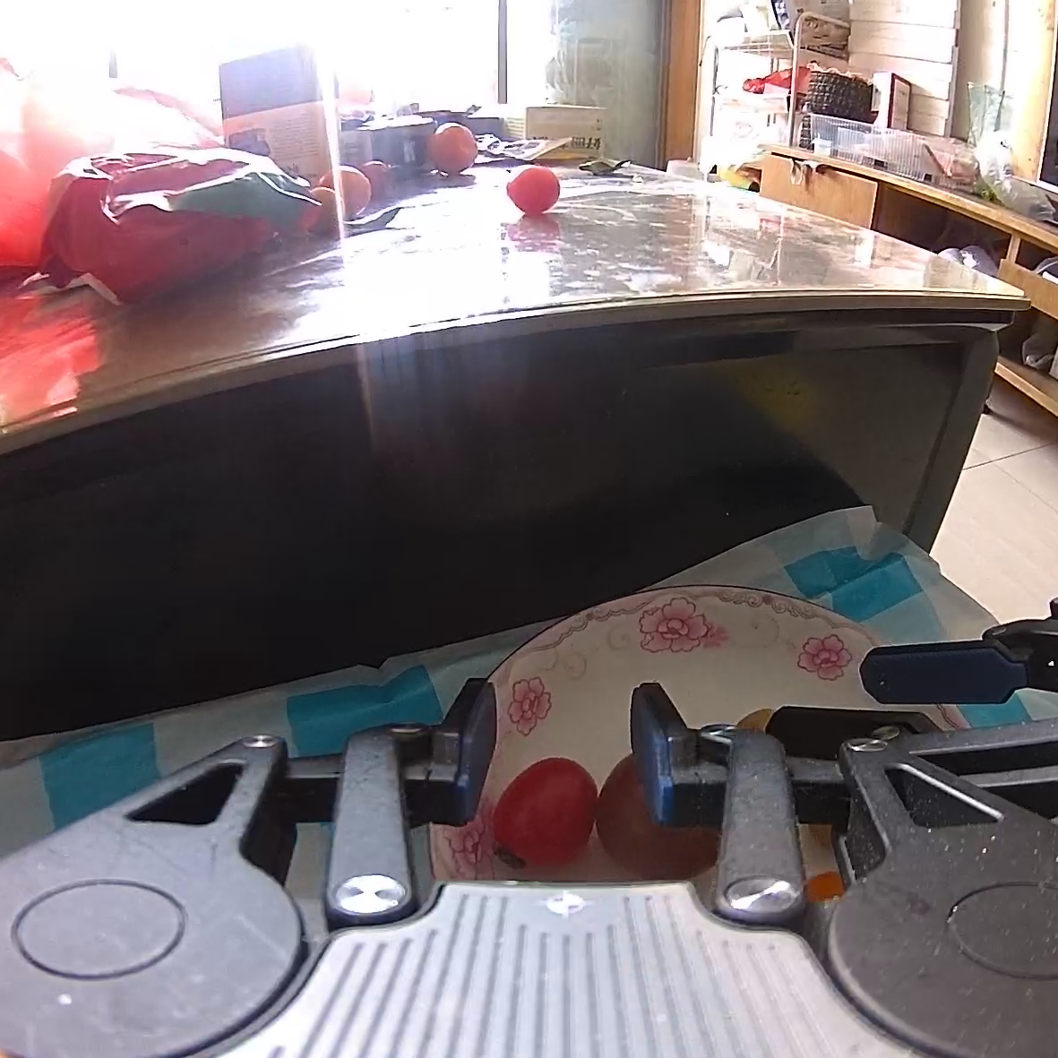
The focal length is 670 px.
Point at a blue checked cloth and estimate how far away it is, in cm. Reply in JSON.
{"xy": [859, 572], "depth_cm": 29.0}
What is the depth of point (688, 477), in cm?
25.7
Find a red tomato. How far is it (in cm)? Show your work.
Location: (546, 811)
Opposite edges: (498, 803), (594, 819)
Size in pixels = √((594 − 498)² + (819 − 803)²) = 97 px
Real size ≈ 2.9 cm
Distance = focal length × real size ÷ size in pixels = 670 × 2.9 ÷ 97 = 20.0 cm
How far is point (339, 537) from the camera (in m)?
0.206
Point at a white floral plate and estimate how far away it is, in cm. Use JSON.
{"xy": [729, 653], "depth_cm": 24.4}
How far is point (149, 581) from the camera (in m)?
0.185
